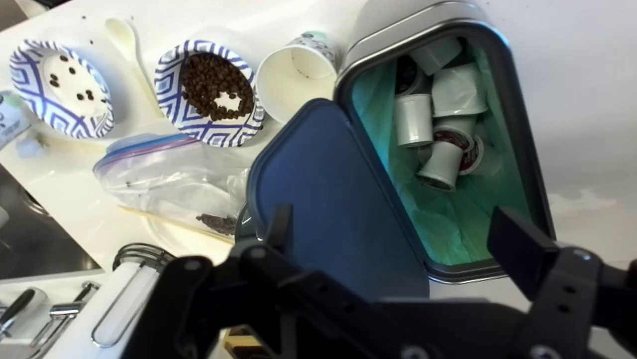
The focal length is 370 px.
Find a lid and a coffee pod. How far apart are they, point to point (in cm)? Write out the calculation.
Lid: at (317, 171), depth ≈ 23.8 cm
Coffee pod: at (436, 173), depth ≈ 39.7 cm
Difference across the image ≈ 12.8 cm
Depth difference = 39.7 - 23.8 = 15.9 cm
Total distance = sqrt(difference across the image^2 + depth difference^2) = sqrt(12.8^2 + 15.9^2) = 20.4 cm
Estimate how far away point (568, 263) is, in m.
0.110
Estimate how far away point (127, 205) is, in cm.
65.9
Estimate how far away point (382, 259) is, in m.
0.295
